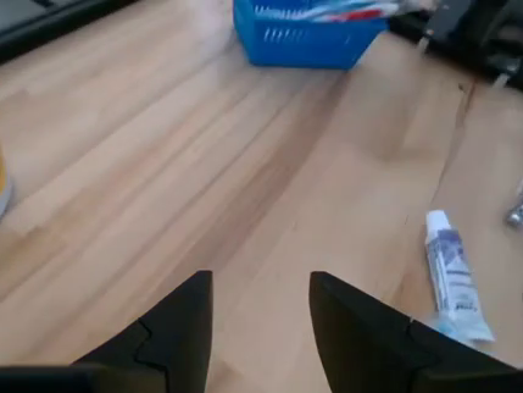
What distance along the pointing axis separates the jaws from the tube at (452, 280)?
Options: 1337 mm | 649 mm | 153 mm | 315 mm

153 mm

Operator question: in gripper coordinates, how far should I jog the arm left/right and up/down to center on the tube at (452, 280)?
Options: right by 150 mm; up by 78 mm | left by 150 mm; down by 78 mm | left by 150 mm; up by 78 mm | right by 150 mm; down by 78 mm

right by 150 mm; down by 78 mm

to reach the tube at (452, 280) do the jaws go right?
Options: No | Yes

Yes

